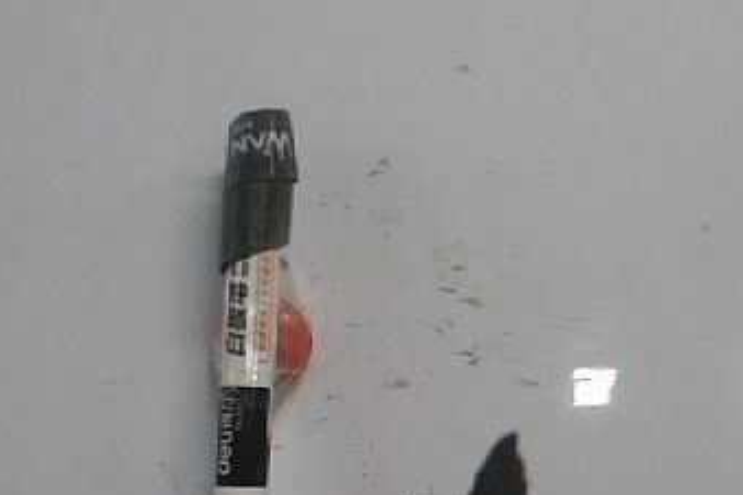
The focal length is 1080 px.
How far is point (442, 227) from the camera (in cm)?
33.4
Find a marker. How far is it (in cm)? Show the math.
Position in the image: (260, 166)
Endpoints: (219, 351), (276, 355)
Size in the image = √((276 - 219)² + (355 - 351)²) = 57 px
Physical size ≈ 1.6 cm
Depth = focal length × physical size / size in the image = 1080 × 1.6 / 57 = 30.3 cm
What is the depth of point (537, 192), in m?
0.335
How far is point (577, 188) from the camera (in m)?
0.334
